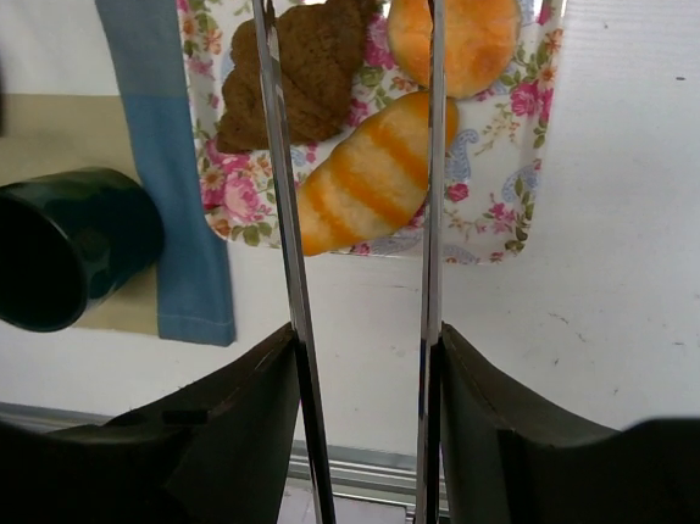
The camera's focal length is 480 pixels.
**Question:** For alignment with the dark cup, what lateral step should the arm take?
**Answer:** left by 0.170 meters

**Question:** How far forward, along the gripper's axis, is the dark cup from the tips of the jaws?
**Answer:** 0.109 meters

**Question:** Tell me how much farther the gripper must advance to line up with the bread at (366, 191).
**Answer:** 0.128 meters

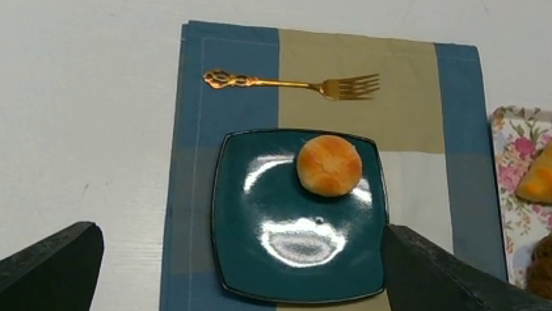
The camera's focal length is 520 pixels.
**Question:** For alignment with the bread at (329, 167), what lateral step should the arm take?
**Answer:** right by 0.077 meters

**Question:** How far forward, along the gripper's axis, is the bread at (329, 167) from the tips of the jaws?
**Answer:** 0.260 meters

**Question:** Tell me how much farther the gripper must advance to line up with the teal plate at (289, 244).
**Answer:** 0.197 meters

